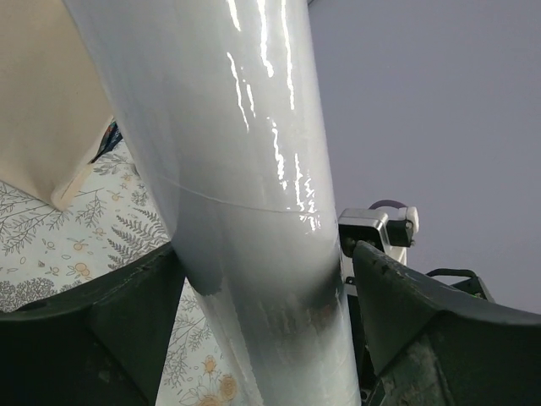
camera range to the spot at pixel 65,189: 360 millimeters
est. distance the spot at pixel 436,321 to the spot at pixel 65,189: 392 millimeters
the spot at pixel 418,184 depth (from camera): 742 millimeters
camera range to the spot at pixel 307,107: 97 millimeters
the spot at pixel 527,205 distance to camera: 652 millimeters
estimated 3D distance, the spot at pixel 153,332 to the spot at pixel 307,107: 88 millimeters
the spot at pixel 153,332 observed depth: 109 millimeters
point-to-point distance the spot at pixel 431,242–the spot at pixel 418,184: 135 millimeters
